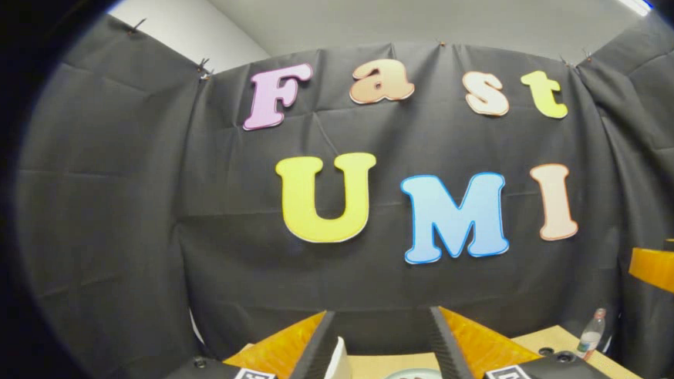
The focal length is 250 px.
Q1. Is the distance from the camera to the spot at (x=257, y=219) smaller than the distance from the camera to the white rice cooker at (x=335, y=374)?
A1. No

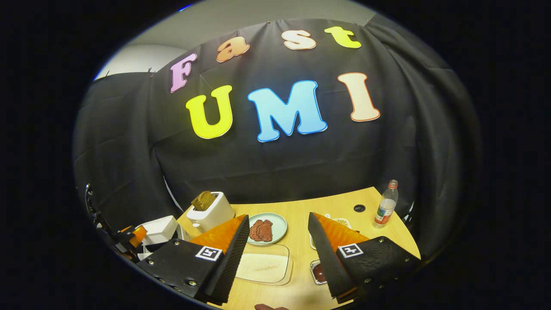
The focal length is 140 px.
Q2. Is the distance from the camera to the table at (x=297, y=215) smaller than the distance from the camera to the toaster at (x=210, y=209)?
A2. No

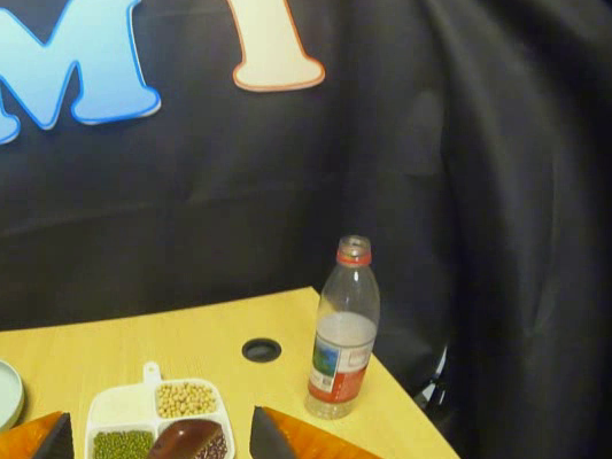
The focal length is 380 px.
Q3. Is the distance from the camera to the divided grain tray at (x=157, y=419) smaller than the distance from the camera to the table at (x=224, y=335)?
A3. Yes

